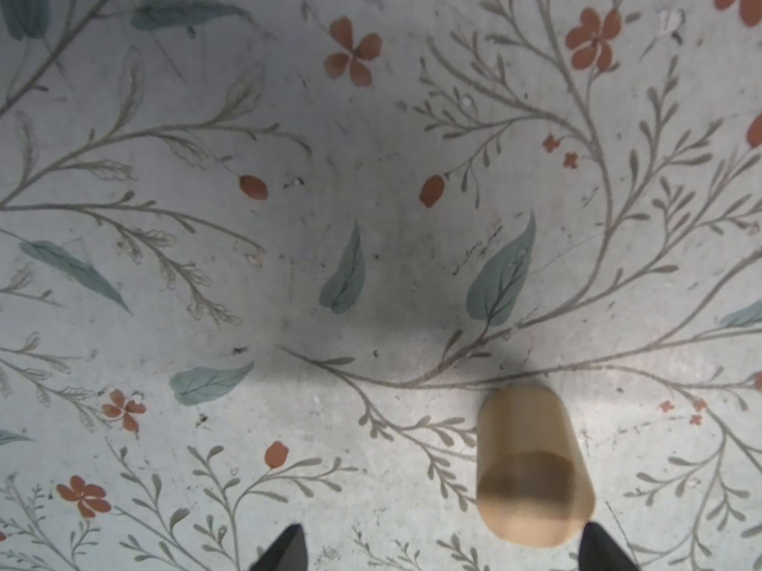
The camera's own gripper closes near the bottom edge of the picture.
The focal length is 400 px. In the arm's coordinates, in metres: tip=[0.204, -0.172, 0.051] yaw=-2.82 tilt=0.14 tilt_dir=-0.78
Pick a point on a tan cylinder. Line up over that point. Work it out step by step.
Tan cylinder: at (534, 485)
Spot straight below the gripper: (445, 435)
Error right in the picture ≈ 0.024 m
Error up in the picture ≈ 0.008 m (measured parallel to the ground, though from here the point appears below the landing spot)
Picture right, in the arm's axes = (cos(yaw), sin(yaw)) = (cos(-2.82), sin(-2.82)) = (-0.949, -0.316)
Picture up, in the arm's axes = (-sin(yaw), cos(yaw)) = (0.316, -0.949)
Move = error right * picture right + error up * picture up = 0.024 * (-0.949, -0.316) + 0.008 * (0.316, -0.949) = (-0.020, -0.015) m
Target = tip + move = (0.204, -0.172) + (-0.020, -0.015) = (0.184, -0.187) m
Distance to move = sqrt((-0.020)^2 + (-0.015)^2) = 0.025 m
Lined up before the move (within 0.02 m)? 0.025 >= 0.02, so no
